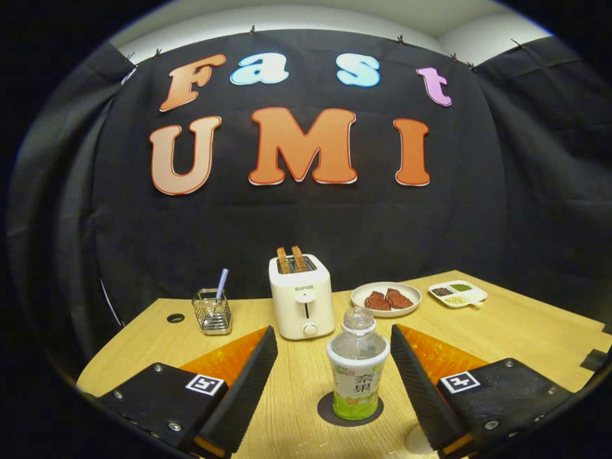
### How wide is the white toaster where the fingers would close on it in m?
Maybe 0.105 metres.

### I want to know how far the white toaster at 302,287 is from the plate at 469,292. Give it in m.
Best guess: 0.473 metres.

